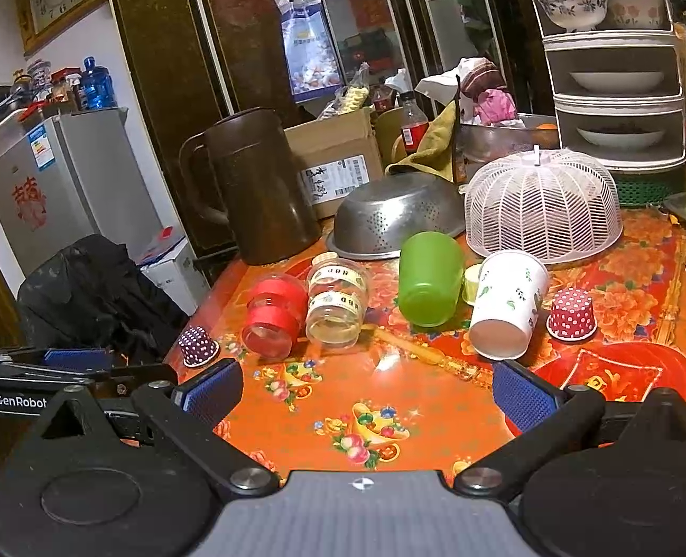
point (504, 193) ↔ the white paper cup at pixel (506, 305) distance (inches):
7.3
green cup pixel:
(429, 278)
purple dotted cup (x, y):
(197, 346)
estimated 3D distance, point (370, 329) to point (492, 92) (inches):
20.0
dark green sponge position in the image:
Can't see any dark green sponge
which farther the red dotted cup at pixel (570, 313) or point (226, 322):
point (226, 322)
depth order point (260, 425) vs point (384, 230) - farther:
point (384, 230)
